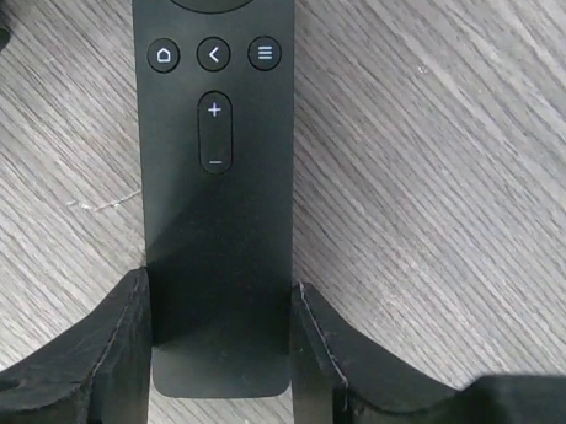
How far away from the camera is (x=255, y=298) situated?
0.454ft

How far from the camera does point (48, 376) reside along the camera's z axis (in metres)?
0.075

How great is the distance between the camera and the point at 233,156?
5.13 inches

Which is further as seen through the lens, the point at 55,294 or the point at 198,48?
the point at 55,294

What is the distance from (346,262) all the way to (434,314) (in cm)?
2.9

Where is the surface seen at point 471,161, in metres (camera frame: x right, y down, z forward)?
(0.049, -0.013, 0.145)

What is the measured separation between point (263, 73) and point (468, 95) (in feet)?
0.176

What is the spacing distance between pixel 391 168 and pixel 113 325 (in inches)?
3.24

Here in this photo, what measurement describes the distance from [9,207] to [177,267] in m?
0.055

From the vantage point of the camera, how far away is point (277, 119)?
12.9cm

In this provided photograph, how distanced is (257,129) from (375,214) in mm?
41

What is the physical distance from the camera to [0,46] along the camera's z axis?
0.441 ft

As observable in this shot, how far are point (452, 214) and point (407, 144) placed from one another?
0.023 m

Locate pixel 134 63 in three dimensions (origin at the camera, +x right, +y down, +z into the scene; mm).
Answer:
(-39, -39, 138)

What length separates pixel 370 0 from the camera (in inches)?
5.35

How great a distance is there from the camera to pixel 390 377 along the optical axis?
8.1 centimetres

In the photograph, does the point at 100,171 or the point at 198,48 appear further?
the point at 100,171

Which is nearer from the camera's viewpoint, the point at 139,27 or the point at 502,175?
the point at 139,27

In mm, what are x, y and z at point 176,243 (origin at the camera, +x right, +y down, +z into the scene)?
(-27, 8, 134)

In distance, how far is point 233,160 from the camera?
0.428 ft

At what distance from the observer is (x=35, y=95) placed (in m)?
0.140
